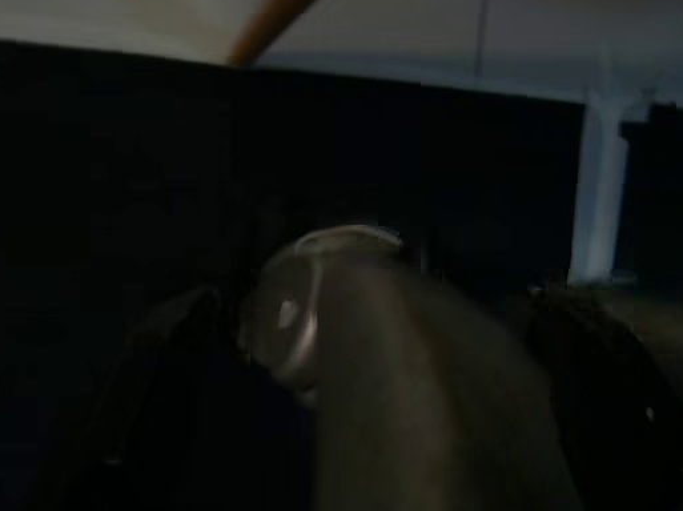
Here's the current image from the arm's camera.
Measured from the camera, point [189, 125] is 0.580m away.
Of point [414, 366] and point [390, 13], the more distant from the viewpoint is point [390, 13].
The camera's distance to point [462, 467] comes out to 0.137m.
Of point [436, 151] and point [47, 21], the camera is farther from point [436, 151].
The actual distance between point [189, 125] and point [390, 13] is close to 0.268m.
Looking through the camera, point [621, 157] is about 0.755m away.
